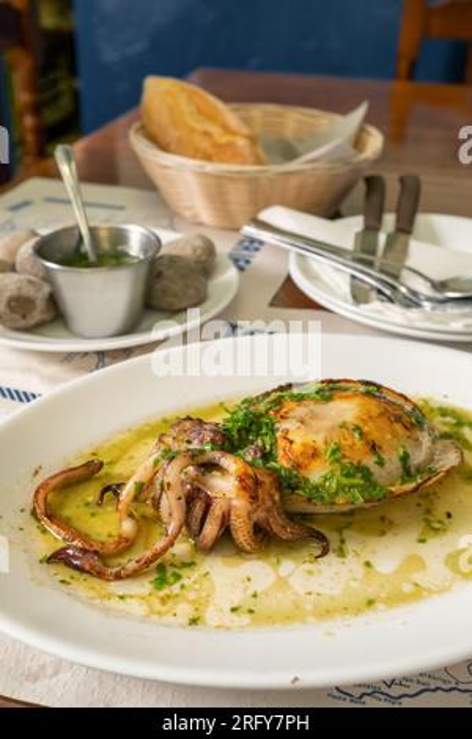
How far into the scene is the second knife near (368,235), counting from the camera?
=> Approximately 97.6 cm.
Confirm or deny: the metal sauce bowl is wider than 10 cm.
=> no
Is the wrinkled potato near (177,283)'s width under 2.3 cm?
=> no
